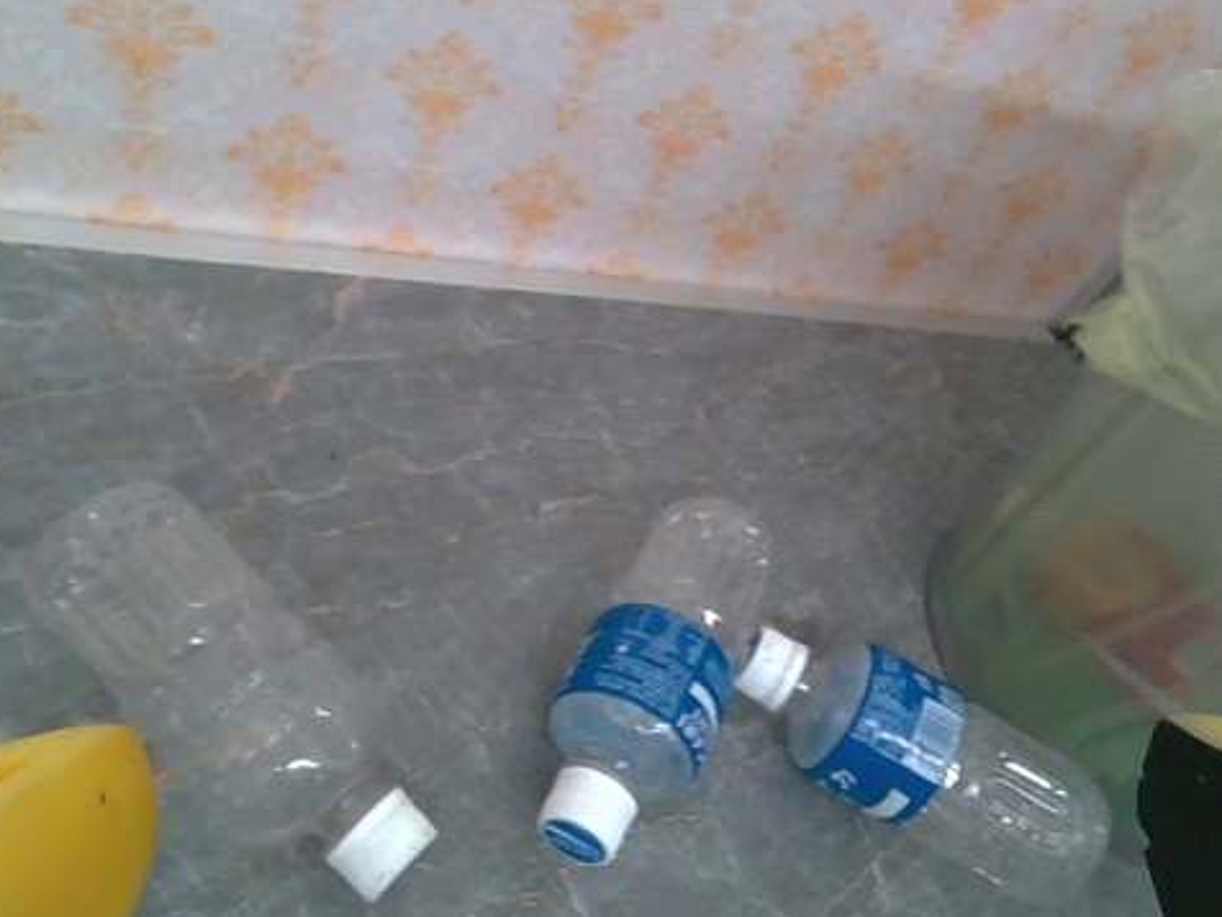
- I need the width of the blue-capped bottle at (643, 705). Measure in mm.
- 60mm wide.
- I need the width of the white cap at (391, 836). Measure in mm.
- 20mm wide.
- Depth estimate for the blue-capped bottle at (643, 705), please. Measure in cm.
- The camera is 36.7cm from the blue-capped bottle at (643, 705).
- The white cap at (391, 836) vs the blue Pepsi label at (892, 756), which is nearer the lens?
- The white cap is in front.
